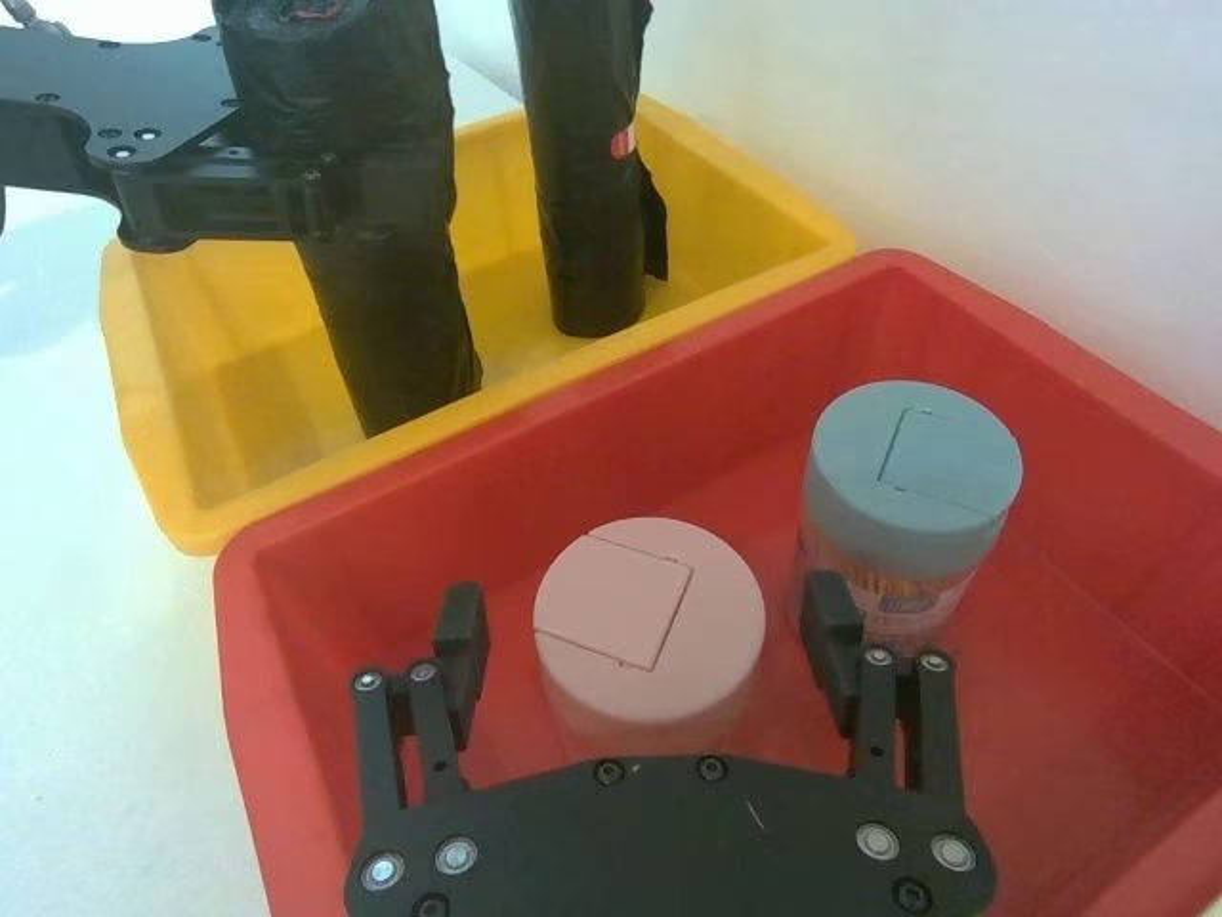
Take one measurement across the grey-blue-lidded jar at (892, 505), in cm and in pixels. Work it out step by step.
Real size ≈ 4.6 cm
Edges: (808, 463), (988, 553)
Apparent size = sqrt((988 - 808)^2 + (553 - 463)^2) = 201 px
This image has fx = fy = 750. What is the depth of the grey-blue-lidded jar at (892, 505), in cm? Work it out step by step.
Distance = focal length * real size / apparent size = 750 * 4.6 / 201 = 17.2 cm
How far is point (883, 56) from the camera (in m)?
0.270
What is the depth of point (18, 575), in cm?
28.2
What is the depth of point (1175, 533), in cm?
20.1
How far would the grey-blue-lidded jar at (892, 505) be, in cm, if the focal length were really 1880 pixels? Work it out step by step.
Distance = focal length * real size / apparent size = 1880 * 4.6 / 201 = 43.0 cm
